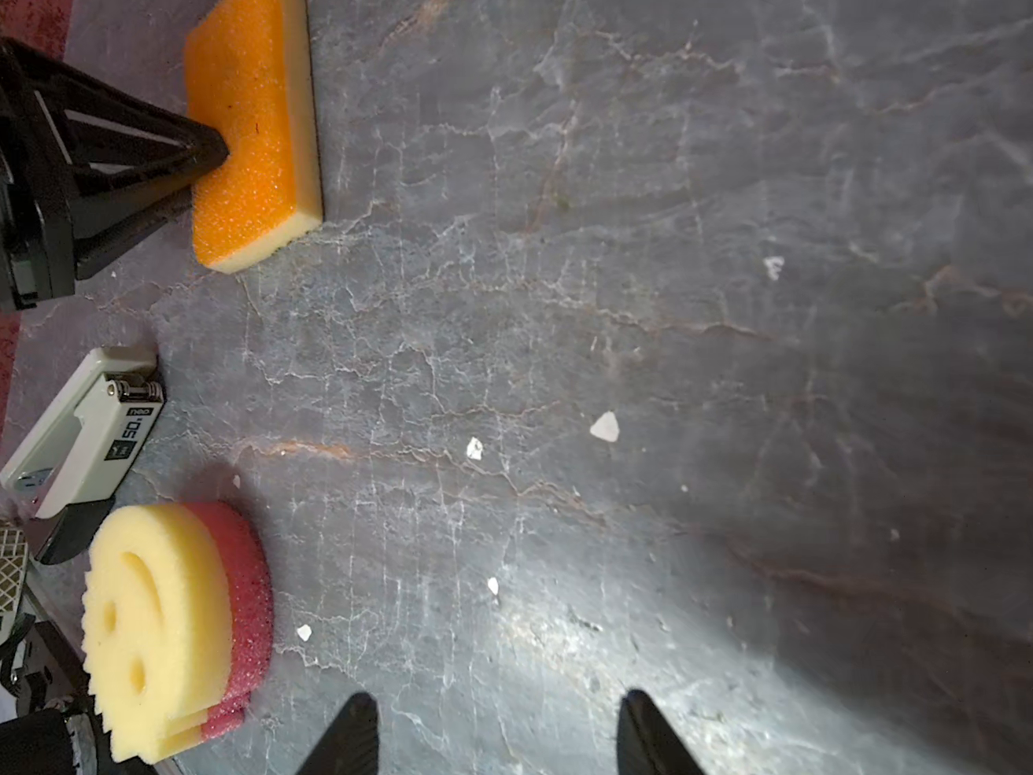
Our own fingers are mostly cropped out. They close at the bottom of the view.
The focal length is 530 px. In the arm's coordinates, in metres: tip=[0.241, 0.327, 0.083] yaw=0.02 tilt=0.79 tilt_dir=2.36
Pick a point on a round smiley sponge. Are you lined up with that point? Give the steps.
Round smiley sponge: pixel (176, 581)
Spot straight below the gripper: (632, 631)
Error right in the image: about -0.178 m
Error up in the image: about -0.001 m
Image right, in the arm's axes = (cos(yaw), sin(yaw)) = (cos(0.02), sin(0.02)) = (1.000, 0.020)
Image up, in the arm's axes = (-sin(yaw), cos(yaw)) = (-0.020, 1.000)
Move = error right * image right + error up * image up = -0.178 * (1.000, 0.020) + (-0.001) * (-0.020, 1.000) = (-0.178, -0.005) m
Goal = tip + move = (0.241, 0.327) + (-0.178, -0.005) = (0.063, 0.322) m
Distance to move = sqrt((-0.178)^2 + (-0.005)^2) = 0.178 m
Lined up (within 0.02 m)? 0.178 >= 0.02, so no
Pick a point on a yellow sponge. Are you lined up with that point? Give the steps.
Yellow sponge: pixel (249, 44)
Spot straight below the gripper: (632, 631)
Error right in the image: about -0.165 m
Error up in the image: about 0.221 m
Image right, in the arm's axes = (cos(yaw), sin(yaw)) = (cos(0.02), sin(0.02)) = (1.000, 0.020)
Image up, in the arm's axes = (-sin(yaw), cos(yaw)) = (-0.020, 1.000)
Move = error right * image right + error up * image up = -0.165 * (1.000, 0.020) + 0.221 * (-0.020, 1.000) = (-0.169, 0.218) m
Goal = tip + move = (0.241, 0.327) + (-0.169, 0.218) = (0.072, 0.545) m
Distance to move = sqrt((-0.169)^2 + 0.218^2) = 0.276 m
Lined up (within 0.02 m)? 0.276 >= 0.02, so no
